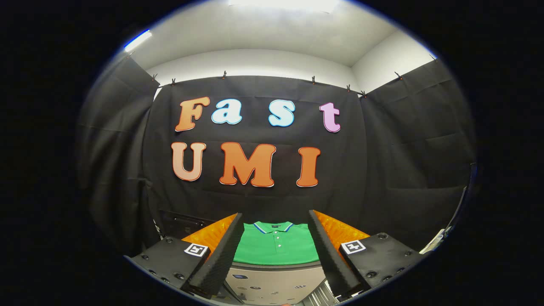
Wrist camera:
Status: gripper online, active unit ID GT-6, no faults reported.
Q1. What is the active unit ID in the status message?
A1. The active unit ID is GT-6.

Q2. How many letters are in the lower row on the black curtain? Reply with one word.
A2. Three

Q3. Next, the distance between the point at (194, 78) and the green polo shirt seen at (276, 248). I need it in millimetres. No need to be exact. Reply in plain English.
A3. Somewhere around 1798 mm.

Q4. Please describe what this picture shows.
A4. A fisheye view shows a two-fingered gripper in front of some folded clothing, with colourful letters on a black curtain behind.

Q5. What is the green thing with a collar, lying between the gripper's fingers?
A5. It is a green polo shirt.

